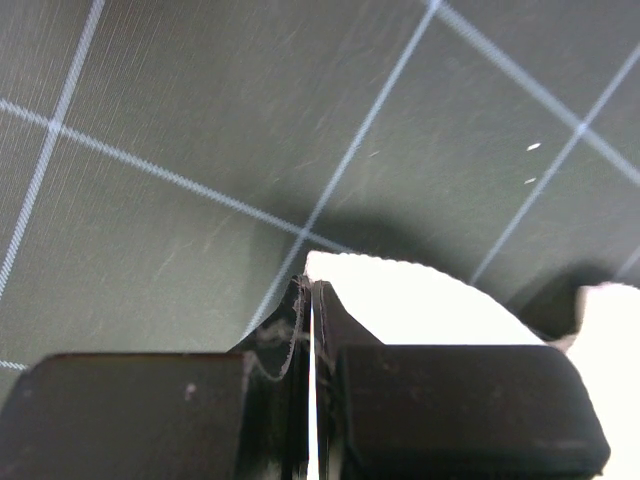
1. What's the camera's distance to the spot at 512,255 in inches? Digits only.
8.7
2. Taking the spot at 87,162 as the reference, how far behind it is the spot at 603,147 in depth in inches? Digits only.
2.4
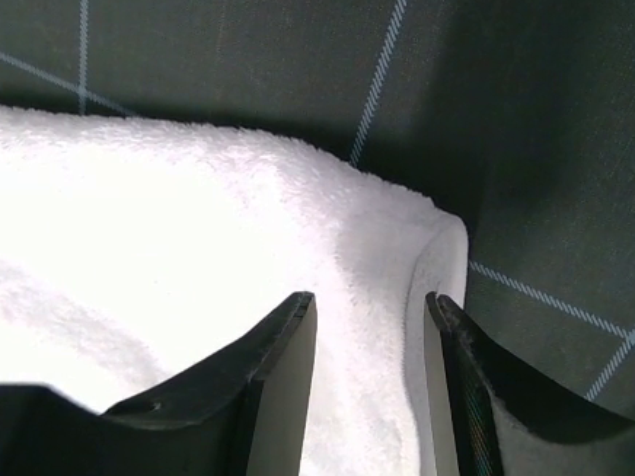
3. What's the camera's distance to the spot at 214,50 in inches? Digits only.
7.5
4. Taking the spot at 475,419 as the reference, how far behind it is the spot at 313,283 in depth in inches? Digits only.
4.2
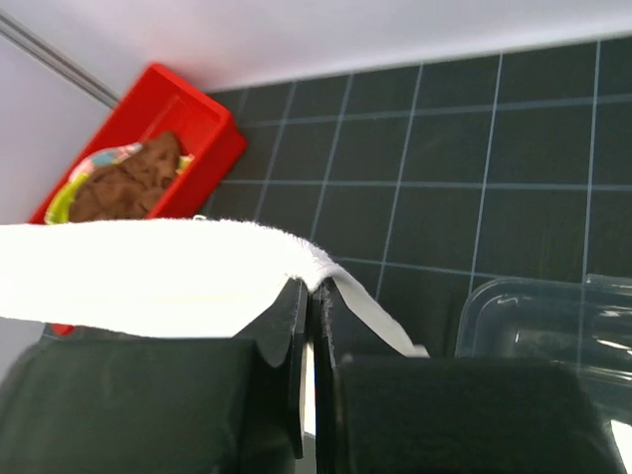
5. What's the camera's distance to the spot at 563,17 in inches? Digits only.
18.1
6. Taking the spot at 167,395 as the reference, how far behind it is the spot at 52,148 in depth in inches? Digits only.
29.6
